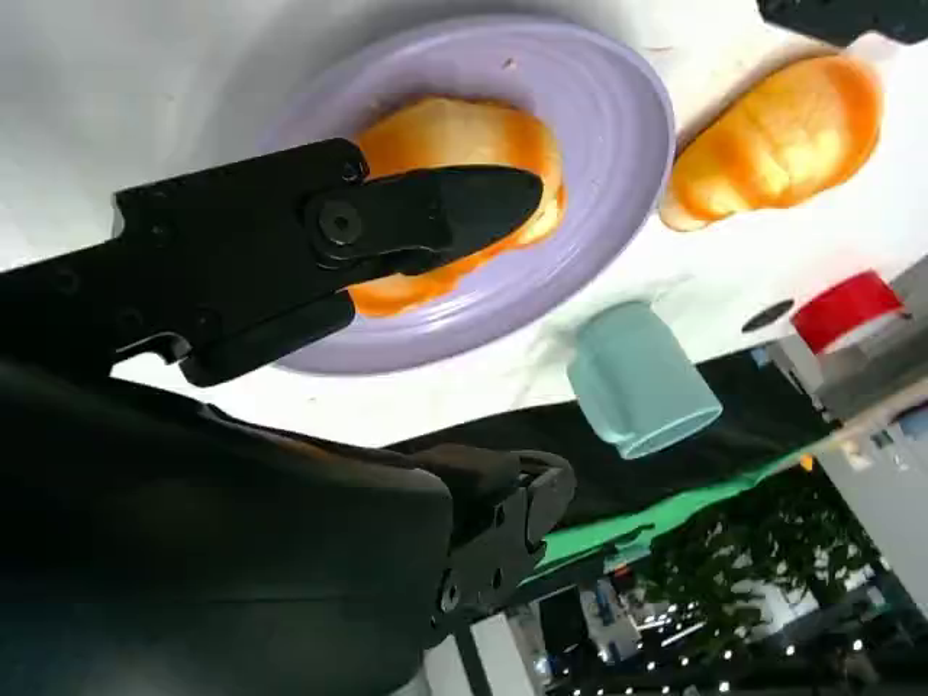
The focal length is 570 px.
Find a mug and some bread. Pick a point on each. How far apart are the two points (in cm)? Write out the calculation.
Mug: pixel (645, 399), depth ≈ 38.4 cm
Bread: pixel (798, 137), depth ≈ 24.8 cm
Offset across the image ≈ 12.9 cm
Depth offset = 38.4 − 24.8 = 13.6 cm
Distance = √(offset across the image² + depth offset²) = √(12.9² + 13.6²) = 18.7 cm
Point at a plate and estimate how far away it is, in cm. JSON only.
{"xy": [585, 83], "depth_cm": 20.3}
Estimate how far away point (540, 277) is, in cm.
30.9
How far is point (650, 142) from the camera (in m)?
0.231
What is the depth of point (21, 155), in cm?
16.3
